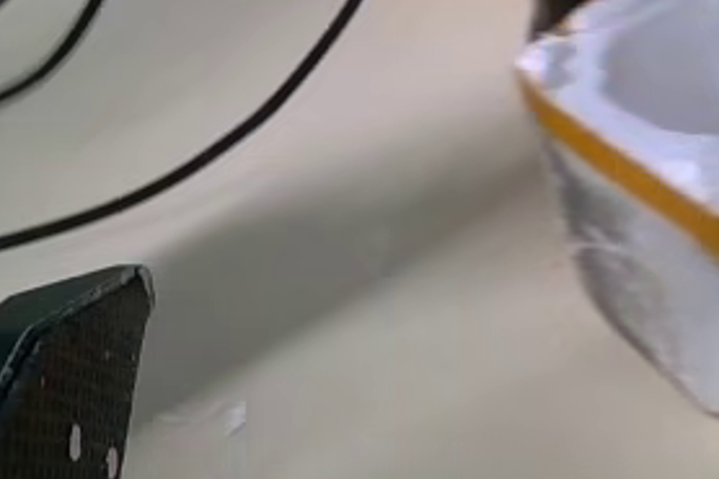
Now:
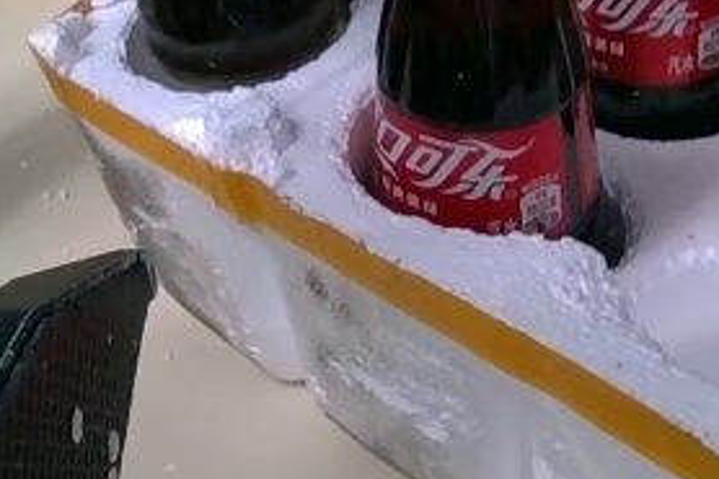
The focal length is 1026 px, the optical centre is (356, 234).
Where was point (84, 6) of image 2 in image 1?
[562, 28]
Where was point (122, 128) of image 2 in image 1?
[605, 158]
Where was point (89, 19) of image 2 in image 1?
[569, 43]
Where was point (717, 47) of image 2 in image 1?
out of view
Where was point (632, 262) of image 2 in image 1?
out of view
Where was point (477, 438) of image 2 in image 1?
out of view
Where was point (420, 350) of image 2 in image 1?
out of view
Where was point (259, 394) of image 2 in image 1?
[680, 420]
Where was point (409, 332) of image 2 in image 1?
out of view
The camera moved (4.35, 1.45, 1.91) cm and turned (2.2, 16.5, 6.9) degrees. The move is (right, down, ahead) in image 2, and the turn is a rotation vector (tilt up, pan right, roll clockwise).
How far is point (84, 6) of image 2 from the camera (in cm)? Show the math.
In image 1: (562, 28)
Lens distortion: small
Without the rotation = (562, 28) rotated by (-2.2, -16.5, -6.9) degrees = (241, 66)
Shift in x = 241 − 84 = 157 px
Pixels from centre = 241 − 356 = -115 px
Depth = (focal length × move right − pixels from centre × move ahead) ÷ shift = (1026 × 4.35 − (-115) × 1.91) ÷ 157 = (4463.1 − (-219.65)) ÷ 157 = 4682.75 ÷ 157 = 29.8 cm
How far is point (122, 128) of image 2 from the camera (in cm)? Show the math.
In image 1: (605, 158)
Lens distortion: small
Without the rotation = (605, 158) rotated by (-2.2, -16.5, -6.9) degrees = (297, 188)
Shift in x = 297 − 122 = 175 px
Pixels from centre = 297 − 356 = -59 px
Depth = (focal length × move right − pixels from centre × move ahead) ÷ shift = (1026 × 4.35 − (-59) × 1.91) ÷ 175 = (4463.1 − (-112.69)) ÷ 175 = 4575.79 ÷ 175 = 26.1 cm
